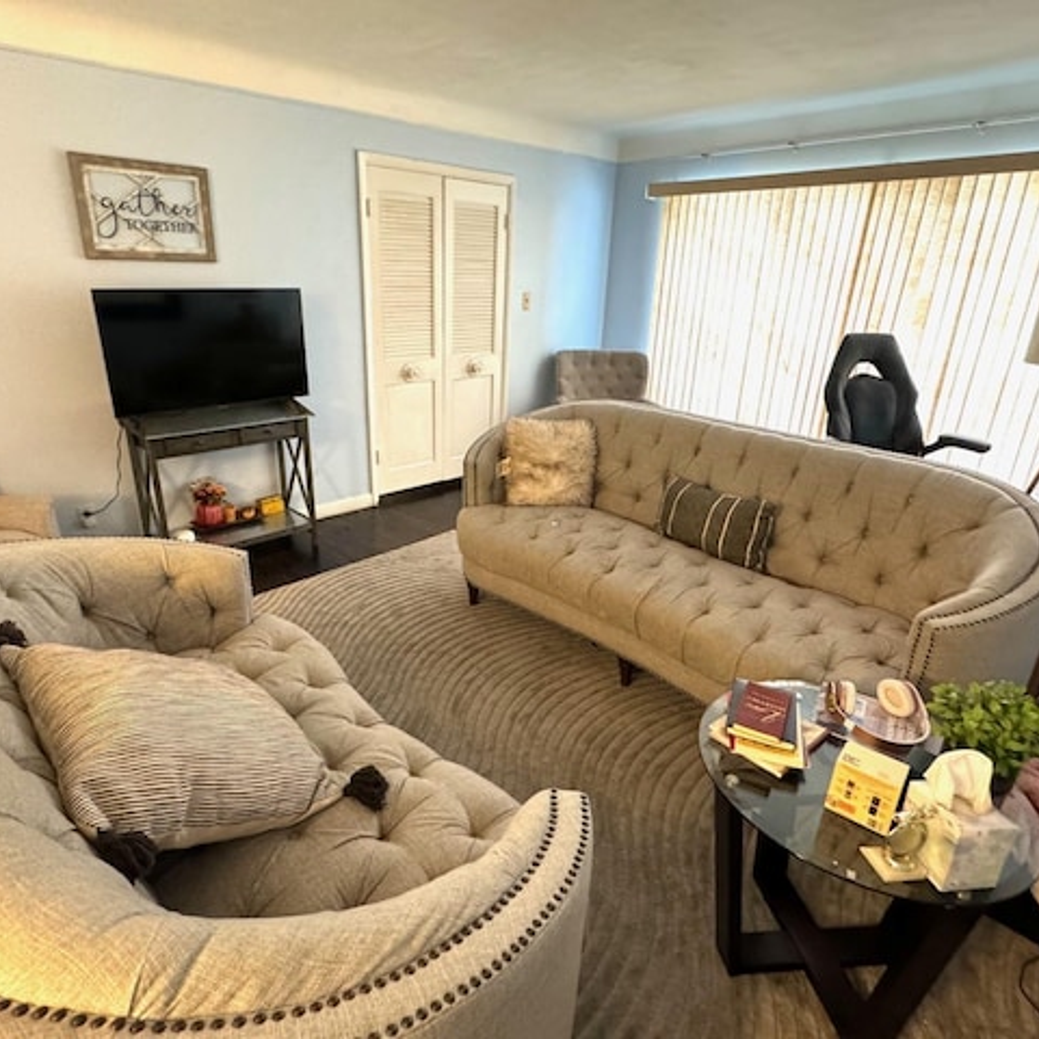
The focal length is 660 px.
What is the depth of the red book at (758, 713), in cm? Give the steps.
Endpoints: (727, 713), (797, 713)
Physical size ≈ 15.4 cm
Size in the image = 797 − 727 = 70 px
Distance from the camera = focal length × physical size / size in the image = 660 × 15.4 / 70 = 145.2 cm
